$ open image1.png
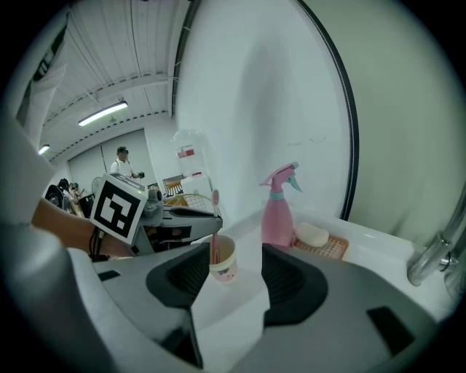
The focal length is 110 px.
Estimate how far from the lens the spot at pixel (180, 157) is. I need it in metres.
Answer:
1.054 m.
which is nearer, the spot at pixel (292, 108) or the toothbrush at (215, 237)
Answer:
The toothbrush at (215, 237).
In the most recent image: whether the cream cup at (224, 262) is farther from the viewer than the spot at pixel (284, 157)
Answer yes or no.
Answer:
No.
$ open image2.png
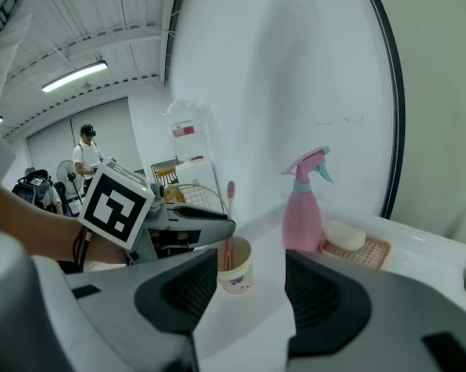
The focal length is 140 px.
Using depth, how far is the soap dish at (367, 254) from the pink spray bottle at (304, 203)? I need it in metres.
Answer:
0.153 m.
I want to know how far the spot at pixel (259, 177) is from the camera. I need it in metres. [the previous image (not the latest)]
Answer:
0.459 m.
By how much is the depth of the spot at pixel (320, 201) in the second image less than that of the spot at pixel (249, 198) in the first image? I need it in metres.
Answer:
0.232 m.
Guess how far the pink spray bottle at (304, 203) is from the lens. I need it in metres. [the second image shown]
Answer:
0.227 m.
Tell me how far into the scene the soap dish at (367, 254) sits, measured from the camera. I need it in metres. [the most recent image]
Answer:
0.175 m.
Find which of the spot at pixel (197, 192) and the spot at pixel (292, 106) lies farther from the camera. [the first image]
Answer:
The spot at pixel (197, 192).
